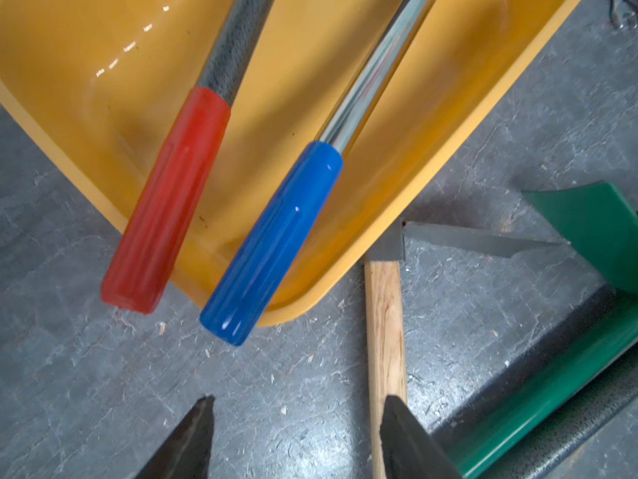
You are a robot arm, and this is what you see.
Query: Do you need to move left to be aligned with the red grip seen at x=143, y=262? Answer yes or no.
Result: yes
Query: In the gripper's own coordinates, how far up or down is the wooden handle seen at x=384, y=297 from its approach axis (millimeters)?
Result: down 28 mm
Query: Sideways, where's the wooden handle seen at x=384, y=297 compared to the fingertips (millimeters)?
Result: right 63 mm
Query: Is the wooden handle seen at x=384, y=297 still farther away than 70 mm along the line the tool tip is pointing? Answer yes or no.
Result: yes
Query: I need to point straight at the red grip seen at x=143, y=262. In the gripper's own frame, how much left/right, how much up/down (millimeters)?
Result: left 69 mm, up 25 mm
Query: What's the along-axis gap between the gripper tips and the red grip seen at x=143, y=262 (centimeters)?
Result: 5.5 cm
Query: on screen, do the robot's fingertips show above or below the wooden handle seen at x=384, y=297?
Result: below
